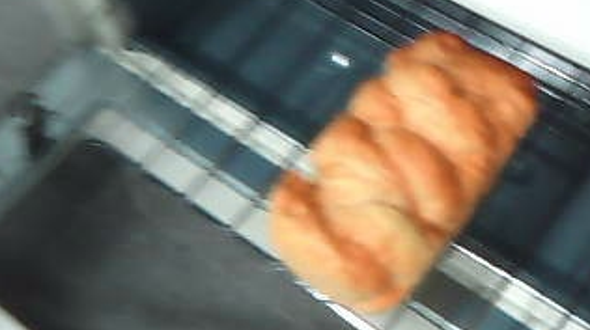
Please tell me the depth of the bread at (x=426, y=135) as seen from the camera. It's roughly 0.274 m from the lens.
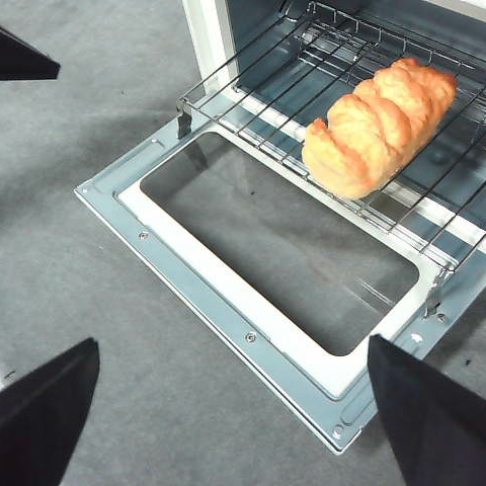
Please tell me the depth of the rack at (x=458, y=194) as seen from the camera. It's roughly 0.358 m from the lens.
